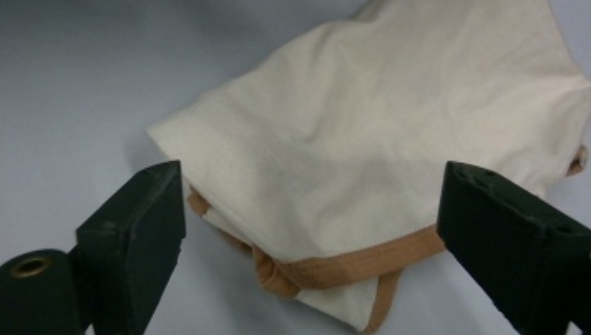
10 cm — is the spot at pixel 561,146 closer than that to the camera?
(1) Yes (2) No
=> (2) No
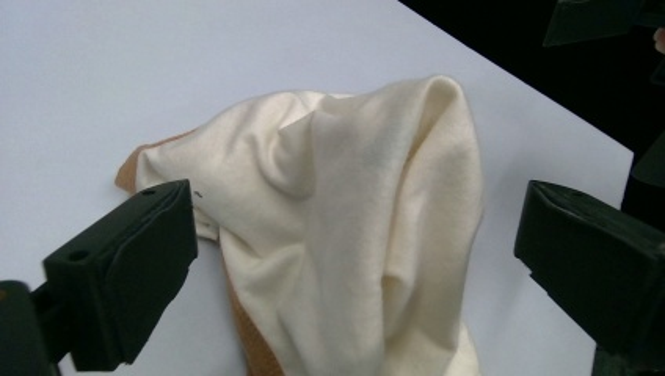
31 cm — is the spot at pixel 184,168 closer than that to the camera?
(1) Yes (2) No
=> (1) Yes
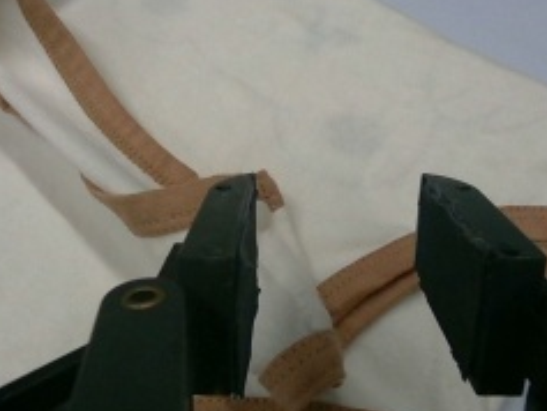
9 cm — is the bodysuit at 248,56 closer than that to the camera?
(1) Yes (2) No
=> (2) No
